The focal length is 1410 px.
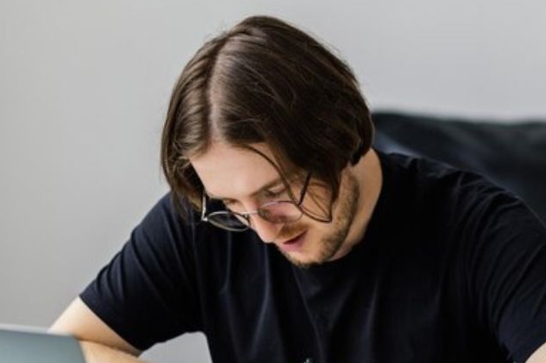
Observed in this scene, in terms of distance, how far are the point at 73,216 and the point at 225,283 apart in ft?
2.93

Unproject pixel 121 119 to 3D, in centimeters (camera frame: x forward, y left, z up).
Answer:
(282, 30, 12)

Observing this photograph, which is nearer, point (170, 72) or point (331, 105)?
point (331, 105)

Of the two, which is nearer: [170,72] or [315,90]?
[315,90]

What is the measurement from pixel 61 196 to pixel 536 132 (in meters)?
0.99

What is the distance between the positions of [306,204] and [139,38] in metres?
1.06

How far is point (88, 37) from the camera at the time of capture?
282 cm

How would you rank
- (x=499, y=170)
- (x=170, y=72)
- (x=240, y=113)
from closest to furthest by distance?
(x=240, y=113), (x=499, y=170), (x=170, y=72)

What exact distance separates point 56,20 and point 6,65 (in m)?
0.14

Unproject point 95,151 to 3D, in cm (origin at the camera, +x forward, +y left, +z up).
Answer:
(284, 36, 6)

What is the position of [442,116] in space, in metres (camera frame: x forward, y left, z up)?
(2.50, -0.30, 0.12)

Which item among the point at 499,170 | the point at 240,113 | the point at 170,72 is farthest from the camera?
the point at 170,72

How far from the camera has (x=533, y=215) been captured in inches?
75.5

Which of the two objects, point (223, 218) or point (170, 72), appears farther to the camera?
point (170, 72)

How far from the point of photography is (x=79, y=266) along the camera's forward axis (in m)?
2.88

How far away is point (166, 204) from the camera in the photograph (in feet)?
6.84

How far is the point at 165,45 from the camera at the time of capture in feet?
9.17

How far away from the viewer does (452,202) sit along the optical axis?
1953 millimetres

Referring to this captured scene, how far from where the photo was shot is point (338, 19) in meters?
2.72

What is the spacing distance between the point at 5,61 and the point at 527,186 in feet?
3.67

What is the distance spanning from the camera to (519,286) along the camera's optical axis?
183 cm

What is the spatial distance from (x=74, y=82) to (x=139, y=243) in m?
0.83

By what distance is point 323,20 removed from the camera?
2.73 m
